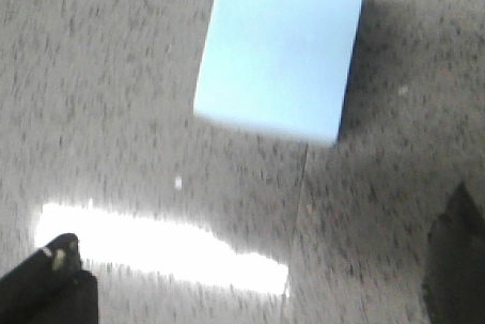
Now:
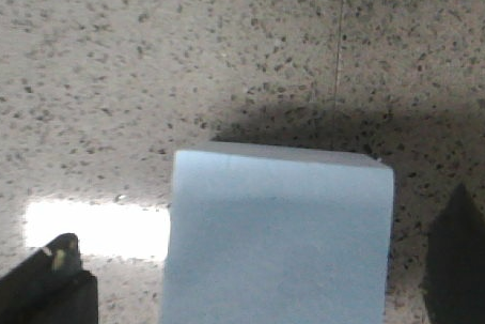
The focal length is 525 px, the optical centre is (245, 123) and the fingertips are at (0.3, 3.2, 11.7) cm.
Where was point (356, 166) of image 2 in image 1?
out of view
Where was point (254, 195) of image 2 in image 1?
[269, 0]
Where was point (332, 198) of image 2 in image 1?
[321, 5]
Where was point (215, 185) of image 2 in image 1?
out of view
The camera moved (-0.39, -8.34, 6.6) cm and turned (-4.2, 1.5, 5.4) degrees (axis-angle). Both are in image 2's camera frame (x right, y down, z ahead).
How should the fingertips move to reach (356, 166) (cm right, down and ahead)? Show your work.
In image 1: out of view, so can't triangulate
Depth by eye ≈ 13.9 cm
Right of the camera = (x - centre x) · depth / focal length = (356 - 245) · 13.9 / 525 = 2.9 cm
Down from the camera = (y - centre y) · depth / focal length = (166 - 123) · 13.9 / 525 = 1.1 cm
Offset = (right, down, depth) - fingertips = (2.9, 1.1, 13.9) - (0.3, 3.2, 11.7) = (2.6, -2.1, 2.2) cm
Between the fingers? no
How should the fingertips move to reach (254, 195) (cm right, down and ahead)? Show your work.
In image 1: (269, 0)
Lens distortion: small
Without the rotation = (269, 0) rotated by (4.2, -1.5, -5.4) degrees = (242, -42)
Shift in y = -42 - 195 = -237 px
Pixels from centre = -42 - 123 = -165 px
Depth = (focal length · move down - pixels from centre · move ahead) / shift = (525 · (-8.34) - (-165) · 6.6) / (-237) = (-4378.5 - (-1089)) / (-237) = -3289.5 / (-237) = 13.9 cm
Right of the camera = (x - centre x) · depth / focal length = (254 - 245) · 13.9 / 525 = 0.2 cm
Down from the camera = (y - centre y) · depth / focal length = (195 - 123) · 13.9 / 525 = 1.9 cm
Offset = (right, down, depth) - fingertips = (0.2, 1.9, 13.9) - (0.3, 3.2, 11.7) = (-0.1, -1.3, 2.2) cm
Between the fingers? no
